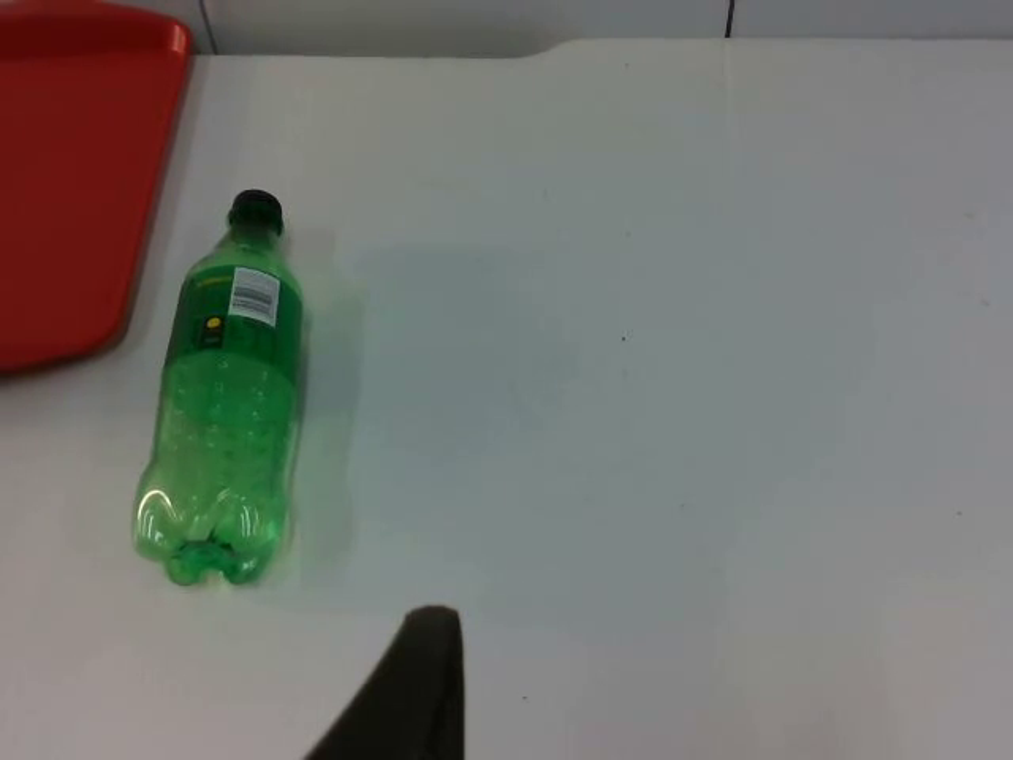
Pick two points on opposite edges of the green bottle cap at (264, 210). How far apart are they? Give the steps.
True size: about 2.7 cm
Endpoints: (233, 205), (281, 214)
Size in pixels = sqrt((281 - 233)^2 + (214 - 205)^2) = 49 px
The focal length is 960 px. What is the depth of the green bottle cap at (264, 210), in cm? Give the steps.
Distance from the camera = focal length * true size / size in pixels = 960 * 2.7 / 49 = 52.9 cm
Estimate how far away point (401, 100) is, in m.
0.689
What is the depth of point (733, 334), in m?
0.531
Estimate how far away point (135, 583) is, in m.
0.448
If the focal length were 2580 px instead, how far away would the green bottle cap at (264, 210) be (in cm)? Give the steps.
Distance from the camera = focal length * true size / size in pixels = 2580 * 2.7 / 49 = 142.2 cm
